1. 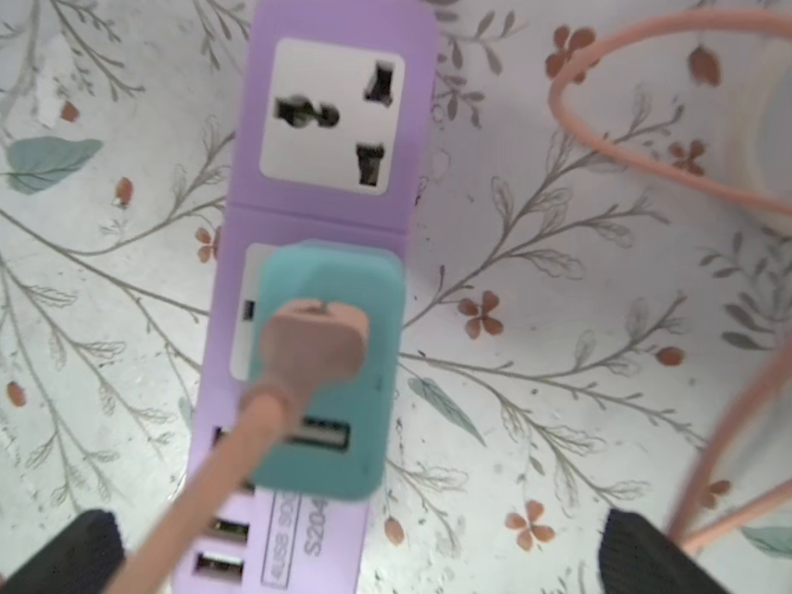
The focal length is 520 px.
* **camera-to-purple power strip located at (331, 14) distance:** 127 millimetres.
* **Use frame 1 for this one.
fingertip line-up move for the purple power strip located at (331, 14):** Left 9 millimetres; up 79 millimetres.
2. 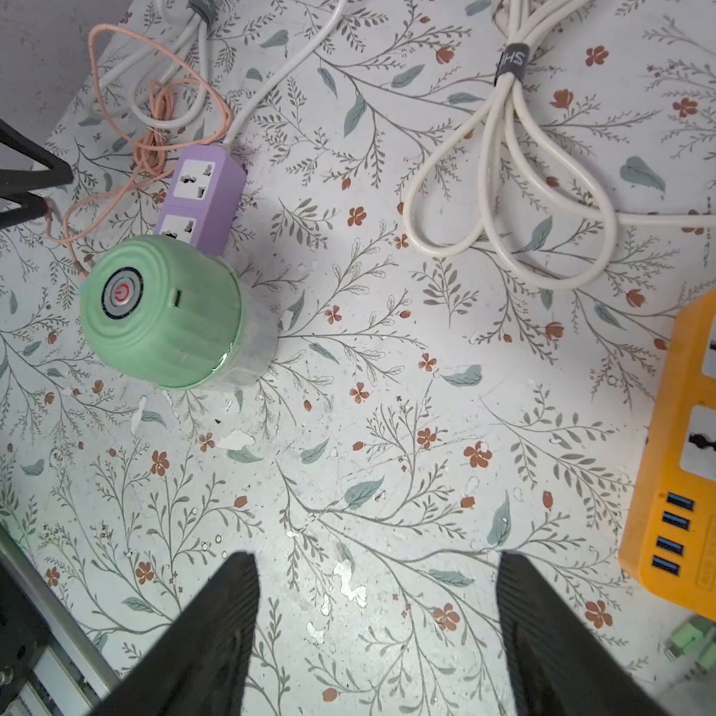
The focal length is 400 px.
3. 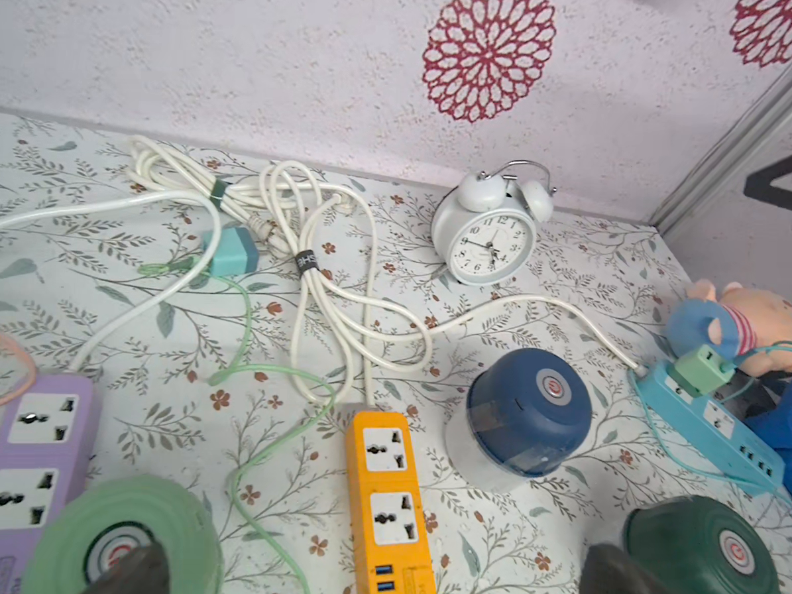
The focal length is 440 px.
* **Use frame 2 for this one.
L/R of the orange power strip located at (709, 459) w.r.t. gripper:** Right.
